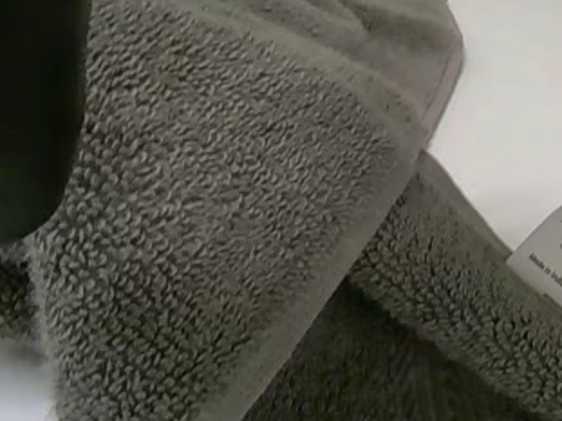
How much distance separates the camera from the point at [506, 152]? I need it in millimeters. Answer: 316 mm.
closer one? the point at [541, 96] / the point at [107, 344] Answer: The point at [107, 344].
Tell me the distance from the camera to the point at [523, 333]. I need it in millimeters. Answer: 164 mm.
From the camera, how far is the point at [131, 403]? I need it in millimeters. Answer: 147 mm.
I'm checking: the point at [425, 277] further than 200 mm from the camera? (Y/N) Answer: N.
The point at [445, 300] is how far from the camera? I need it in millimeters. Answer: 166 mm.
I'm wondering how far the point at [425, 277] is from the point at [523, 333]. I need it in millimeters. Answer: 26 mm.
